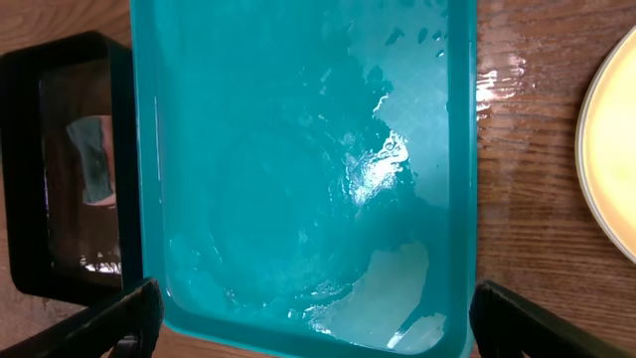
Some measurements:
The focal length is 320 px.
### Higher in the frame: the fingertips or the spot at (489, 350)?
In the frame, the fingertips appear higher than the spot at (489, 350).

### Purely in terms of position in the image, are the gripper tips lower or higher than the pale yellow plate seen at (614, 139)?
The gripper tips are lower in the image.

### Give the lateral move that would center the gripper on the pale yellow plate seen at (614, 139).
That's 17.6 centimeters right.

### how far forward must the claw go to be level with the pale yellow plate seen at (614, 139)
It's 11.0 centimeters.

